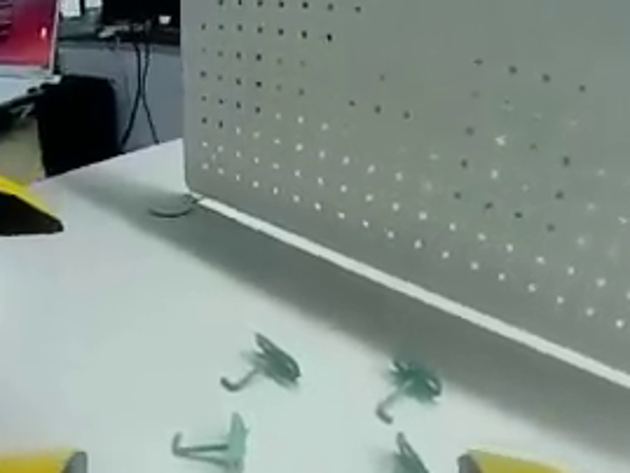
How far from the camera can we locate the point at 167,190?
0.591 meters

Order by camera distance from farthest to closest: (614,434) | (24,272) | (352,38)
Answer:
1. (24,272)
2. (352,38)
3. (614,434)

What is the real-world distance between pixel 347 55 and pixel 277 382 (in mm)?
258

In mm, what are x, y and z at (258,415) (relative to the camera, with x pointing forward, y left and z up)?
(297, 34, -113)

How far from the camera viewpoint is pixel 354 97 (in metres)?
0.395

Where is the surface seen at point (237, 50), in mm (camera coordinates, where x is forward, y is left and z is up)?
(449, 72, 179)

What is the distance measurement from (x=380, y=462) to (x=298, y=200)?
268 mm

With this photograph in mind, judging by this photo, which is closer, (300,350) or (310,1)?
(300,350)

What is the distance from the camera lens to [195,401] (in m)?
0.301

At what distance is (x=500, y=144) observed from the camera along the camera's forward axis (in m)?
0.336

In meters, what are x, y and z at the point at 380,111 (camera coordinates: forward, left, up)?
(0.386, -0.053, 0.099)

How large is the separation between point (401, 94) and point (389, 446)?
25.3 centimetres

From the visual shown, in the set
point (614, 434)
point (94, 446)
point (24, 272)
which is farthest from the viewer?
point (24, 272)

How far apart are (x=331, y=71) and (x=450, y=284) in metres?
0.203

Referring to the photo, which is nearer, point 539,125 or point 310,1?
point 539,125

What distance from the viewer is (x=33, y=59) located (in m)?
0.661

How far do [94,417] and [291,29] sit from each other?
34.5cm

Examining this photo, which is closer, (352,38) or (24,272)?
(352,38)

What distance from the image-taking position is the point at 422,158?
0.378 m

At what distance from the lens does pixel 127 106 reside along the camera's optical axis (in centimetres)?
249.7

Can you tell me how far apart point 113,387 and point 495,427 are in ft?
0.836

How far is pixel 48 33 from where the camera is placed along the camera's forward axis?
2.099 feet

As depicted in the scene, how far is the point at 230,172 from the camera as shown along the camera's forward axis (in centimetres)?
51.5
